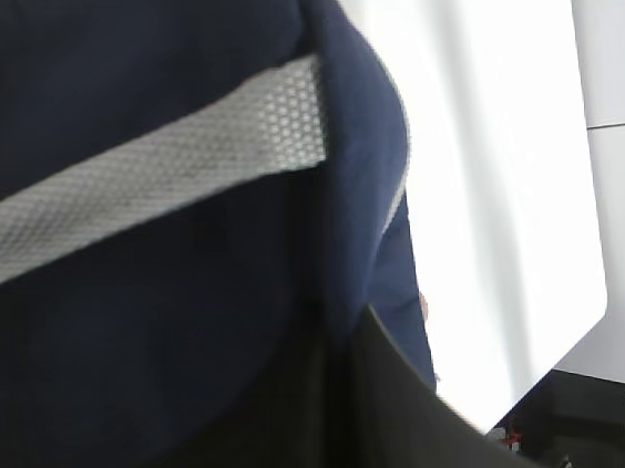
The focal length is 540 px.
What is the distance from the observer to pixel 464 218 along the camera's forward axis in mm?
547

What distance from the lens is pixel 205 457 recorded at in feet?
0.205

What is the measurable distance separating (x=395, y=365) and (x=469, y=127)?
50.3 cm

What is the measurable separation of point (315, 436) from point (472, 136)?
20.88 inches

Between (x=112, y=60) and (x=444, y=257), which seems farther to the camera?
(x=444, y=257)

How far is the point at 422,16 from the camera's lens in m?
0.503

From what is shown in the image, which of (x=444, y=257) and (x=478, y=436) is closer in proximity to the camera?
(x=478, y=436)

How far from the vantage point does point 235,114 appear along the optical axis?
4.23 inches

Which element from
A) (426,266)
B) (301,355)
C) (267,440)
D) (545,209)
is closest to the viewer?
(267,440)

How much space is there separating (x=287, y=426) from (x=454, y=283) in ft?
1.592

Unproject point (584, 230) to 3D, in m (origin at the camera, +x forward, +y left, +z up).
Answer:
(0.734, -0.369, 0.005)

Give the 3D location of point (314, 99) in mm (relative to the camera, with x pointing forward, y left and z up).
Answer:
(108, 0, 27)

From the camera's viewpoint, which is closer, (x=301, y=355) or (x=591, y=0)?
(x=301, y=355)

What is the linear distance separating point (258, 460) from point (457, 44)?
1.784ft

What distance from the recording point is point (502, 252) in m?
0.592

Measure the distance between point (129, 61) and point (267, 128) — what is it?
0.142 feet

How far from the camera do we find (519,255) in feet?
2.019

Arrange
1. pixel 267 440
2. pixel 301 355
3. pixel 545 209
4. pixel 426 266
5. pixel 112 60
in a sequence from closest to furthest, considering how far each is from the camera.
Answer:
pixel 267 440 < pixel 301 355 < pixel 112 60 < pixel 426 266 < pixel 545 209

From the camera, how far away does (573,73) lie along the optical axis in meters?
0.717

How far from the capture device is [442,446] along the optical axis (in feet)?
0.219

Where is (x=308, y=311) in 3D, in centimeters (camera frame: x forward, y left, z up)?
(11.2, 0.1, -1.6)

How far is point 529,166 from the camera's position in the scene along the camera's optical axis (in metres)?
0.634

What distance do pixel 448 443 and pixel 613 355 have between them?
0.890 metres
